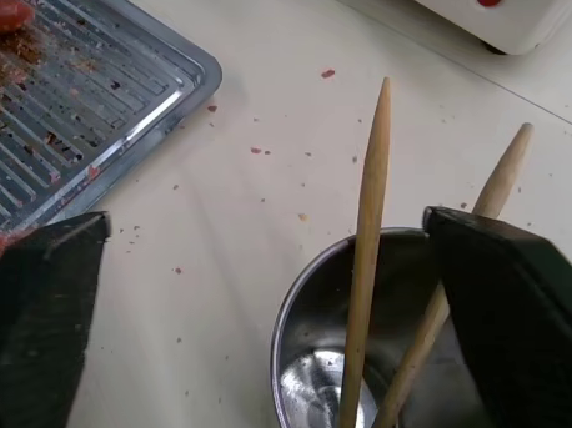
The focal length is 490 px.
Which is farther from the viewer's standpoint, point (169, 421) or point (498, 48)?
point (498, 48)

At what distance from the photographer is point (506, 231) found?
83 millimetres

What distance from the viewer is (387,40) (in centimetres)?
27.9

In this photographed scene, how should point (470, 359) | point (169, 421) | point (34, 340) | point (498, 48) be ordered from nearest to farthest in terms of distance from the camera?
1. point (34, 340)
2. point (470, 359)
3. point (169, 421)
4. point (498, 48)

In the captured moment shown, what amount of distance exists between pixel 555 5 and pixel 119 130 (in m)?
0.21

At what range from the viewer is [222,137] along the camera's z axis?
0.756ft

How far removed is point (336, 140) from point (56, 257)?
0.18m

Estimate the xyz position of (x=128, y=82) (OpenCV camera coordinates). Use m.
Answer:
(-0.076, -0.063, 0.228)

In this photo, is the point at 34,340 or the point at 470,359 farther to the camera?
the point at 470,359

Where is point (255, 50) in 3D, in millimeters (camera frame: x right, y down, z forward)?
(-17, -89, 262)

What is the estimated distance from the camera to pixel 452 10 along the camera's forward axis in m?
0.25

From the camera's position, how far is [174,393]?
0.568 feet

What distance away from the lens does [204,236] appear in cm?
20.6

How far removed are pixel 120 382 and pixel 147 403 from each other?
0.50 inches

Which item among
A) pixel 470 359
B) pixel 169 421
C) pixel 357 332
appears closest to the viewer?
pixel 470 359

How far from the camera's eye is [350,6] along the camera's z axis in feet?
0.95

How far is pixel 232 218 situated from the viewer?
8.33 inches

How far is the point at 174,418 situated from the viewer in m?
0.17

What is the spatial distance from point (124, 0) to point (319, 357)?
207 mm

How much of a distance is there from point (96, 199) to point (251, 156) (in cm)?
7.2

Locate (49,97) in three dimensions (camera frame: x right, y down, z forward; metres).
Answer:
(-0.111, -0.054, 0.219)

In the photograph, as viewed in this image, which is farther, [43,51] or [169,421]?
[43,51]

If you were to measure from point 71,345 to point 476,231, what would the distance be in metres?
0.07
